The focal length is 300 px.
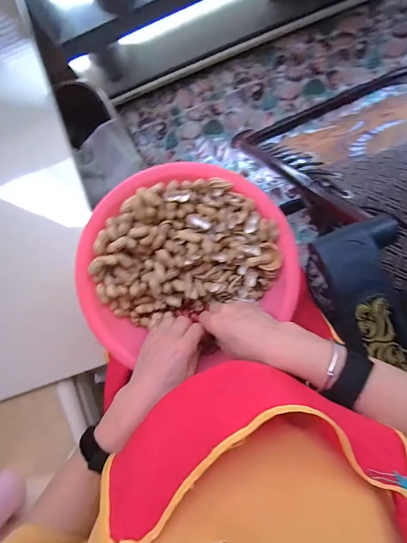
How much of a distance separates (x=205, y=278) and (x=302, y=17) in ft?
2.930

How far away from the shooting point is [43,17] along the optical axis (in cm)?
66.1

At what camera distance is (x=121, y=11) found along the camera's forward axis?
73.7cm

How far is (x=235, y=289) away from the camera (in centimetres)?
40.8

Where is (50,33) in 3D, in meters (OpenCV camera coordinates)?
(-0.348, -0.537, 0.691)

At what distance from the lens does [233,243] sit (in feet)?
1.246

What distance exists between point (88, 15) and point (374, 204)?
75.5 centimetres

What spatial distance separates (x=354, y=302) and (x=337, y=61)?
87.8 centimetres

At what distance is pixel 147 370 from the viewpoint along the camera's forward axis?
336 millimetres

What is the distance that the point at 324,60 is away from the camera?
2.949 feet

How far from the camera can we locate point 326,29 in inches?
35.33

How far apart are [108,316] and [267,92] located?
832 millimetres

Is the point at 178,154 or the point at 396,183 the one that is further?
the point at 178,154

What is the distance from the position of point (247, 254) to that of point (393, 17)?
3.154 ft

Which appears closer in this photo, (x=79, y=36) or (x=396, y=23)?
(x=79, y=36)

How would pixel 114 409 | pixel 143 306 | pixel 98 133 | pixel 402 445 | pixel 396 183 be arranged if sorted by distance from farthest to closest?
pixel 98 133
pixel 396 183
pixel 143 306
pixel 114 409
pixel 402 445

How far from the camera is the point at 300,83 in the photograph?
35.54 inches

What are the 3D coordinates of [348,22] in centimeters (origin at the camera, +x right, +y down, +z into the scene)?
(40.4, -69.7, 89.7)

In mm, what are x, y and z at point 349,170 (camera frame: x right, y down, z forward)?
(231, -159, 498)

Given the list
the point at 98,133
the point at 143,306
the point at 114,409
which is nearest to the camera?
the point at 114,409

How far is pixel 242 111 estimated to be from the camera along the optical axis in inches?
35.61

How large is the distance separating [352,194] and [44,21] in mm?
743

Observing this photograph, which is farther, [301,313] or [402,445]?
[301,313]
